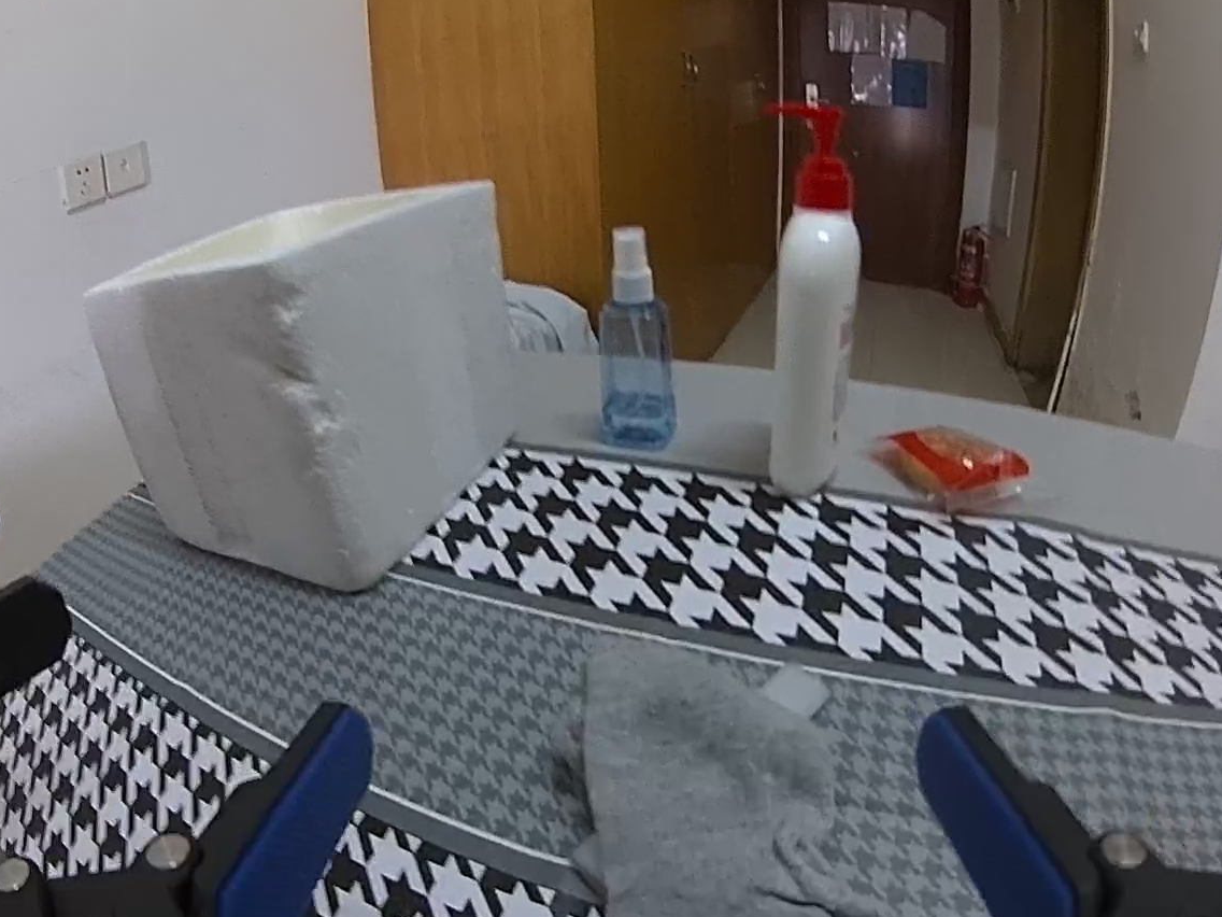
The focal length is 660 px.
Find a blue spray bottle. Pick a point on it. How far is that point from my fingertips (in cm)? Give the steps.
Where the fingertips would meet: at (648, 701), depth ~ 12.9 cm
Blue spray bottle: at (638, 348), depth ~ 36.4 cm
Ahead = object depth - fingertip depth = 36.4 - 12.9 = 23.5 cm
Right of the fingertips ~ -0.4 cm
Down from the fingertips ~ -13.3 cm
Distance = sqrt(ahead**2 + right**2 + down**2) = sqrt(23.5**2 + (-0.4)**2 + (-13.3)**2) = 27.0 cm
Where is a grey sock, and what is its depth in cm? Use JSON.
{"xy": [719, 821], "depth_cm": 18.4}
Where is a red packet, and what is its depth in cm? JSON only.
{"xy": [955, 461], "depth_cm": 32.8}
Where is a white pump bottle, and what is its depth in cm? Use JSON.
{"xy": [815, 326], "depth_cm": 29.2}
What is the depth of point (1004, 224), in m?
2.613
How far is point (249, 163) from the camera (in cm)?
101.2
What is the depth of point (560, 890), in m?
0.176
